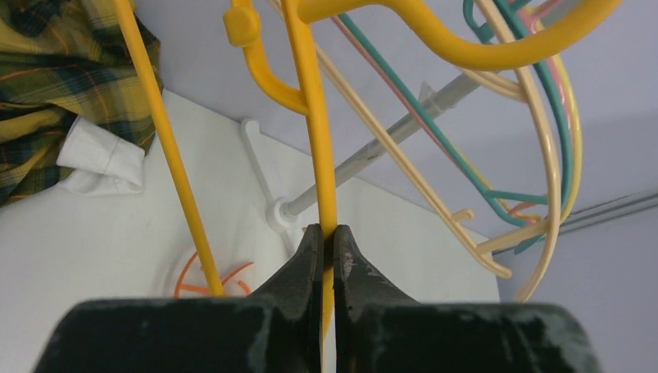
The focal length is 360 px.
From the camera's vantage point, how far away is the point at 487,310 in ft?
0.110

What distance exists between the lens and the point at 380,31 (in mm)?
497

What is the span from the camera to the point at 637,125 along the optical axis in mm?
612

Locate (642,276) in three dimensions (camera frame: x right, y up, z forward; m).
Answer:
(0.667, -0.192, 0.734)

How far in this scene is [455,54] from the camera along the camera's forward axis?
0.092 meters

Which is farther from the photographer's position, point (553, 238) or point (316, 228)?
point (553, 238)

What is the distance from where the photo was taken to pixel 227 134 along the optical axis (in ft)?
2.060

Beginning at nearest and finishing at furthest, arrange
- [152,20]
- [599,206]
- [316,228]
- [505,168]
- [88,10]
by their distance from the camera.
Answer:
[316,228] < [88,10] < [152,20] < [505,168] < [599,206]

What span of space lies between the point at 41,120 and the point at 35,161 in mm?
48

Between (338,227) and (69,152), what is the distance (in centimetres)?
42.6

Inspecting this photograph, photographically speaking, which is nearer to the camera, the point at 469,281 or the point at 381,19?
the point at 381,19

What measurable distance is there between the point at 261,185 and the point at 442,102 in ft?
1.196

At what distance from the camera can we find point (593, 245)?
82.9 centimetres

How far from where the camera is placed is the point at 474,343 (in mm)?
31

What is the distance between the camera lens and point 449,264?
0.849m

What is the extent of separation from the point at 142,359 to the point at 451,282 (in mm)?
878

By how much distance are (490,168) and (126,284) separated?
683 mm

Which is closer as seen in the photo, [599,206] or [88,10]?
[88,10]

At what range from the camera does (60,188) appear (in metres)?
0.446

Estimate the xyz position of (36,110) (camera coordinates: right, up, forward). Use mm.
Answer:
(-331, 86, 404)

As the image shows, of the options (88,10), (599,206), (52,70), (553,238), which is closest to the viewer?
(553,238)

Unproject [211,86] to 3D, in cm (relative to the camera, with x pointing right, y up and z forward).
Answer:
(-19.5, 16.6, 58.9)

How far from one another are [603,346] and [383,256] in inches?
20.56
